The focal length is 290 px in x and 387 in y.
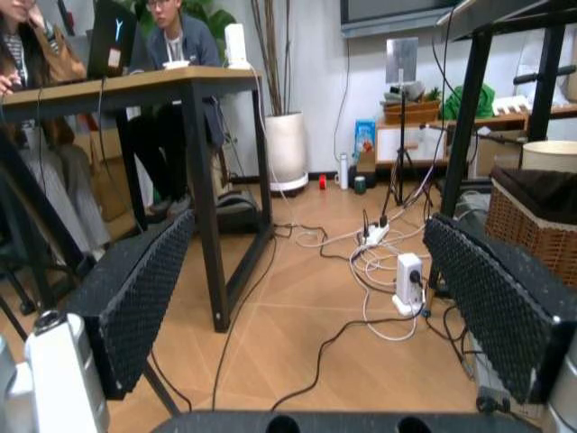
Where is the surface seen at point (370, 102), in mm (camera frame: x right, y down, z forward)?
(707, -737, 2468)

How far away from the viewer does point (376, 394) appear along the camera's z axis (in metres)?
0.850

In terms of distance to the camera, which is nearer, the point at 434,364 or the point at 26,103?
the point at 434,364

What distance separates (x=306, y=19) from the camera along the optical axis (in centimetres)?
243.8

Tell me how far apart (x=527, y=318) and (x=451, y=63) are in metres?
2.671

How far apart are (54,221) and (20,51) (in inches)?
52.64

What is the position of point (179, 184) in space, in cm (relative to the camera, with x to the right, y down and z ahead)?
(-72.4, -17.1, 196.2)

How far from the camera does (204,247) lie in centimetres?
105.5

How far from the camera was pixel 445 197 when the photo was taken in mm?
933

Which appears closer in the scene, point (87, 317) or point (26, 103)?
point (87, 317)

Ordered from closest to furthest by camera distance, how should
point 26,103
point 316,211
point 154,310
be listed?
1. point 154,310
2. point 26,103
3. point 316,211

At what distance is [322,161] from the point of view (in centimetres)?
267.5

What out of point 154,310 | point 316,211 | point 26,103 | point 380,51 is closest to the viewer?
point 154,310

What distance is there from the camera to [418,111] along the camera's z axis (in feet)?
6.904

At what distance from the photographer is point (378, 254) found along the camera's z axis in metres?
1.494

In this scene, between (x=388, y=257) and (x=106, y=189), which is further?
(x=106, y=189)

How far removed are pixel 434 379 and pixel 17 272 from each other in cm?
227.1

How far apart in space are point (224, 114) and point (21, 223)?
180.0 cm

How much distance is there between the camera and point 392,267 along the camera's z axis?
1.384 metres

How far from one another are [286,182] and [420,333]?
1.486 meters

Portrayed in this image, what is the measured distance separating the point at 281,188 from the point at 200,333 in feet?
4.320

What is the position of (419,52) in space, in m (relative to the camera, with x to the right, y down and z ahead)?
(1.055, -0.985, 2.299)

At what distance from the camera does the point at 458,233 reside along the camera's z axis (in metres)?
0.102
